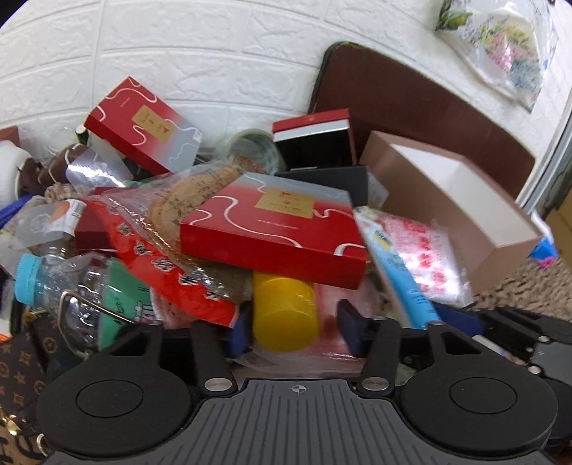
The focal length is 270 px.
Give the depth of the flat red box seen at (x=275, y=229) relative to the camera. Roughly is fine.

15 centimeters.

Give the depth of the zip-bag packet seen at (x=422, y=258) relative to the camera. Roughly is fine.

23 centimeters.

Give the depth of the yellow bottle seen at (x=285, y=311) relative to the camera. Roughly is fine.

12 centimeters.

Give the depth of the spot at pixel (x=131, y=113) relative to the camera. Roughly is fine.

22 centimeters.

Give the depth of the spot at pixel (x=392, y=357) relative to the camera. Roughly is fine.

7 centimeters.

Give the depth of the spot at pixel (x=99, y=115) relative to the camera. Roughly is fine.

18 centimeters.

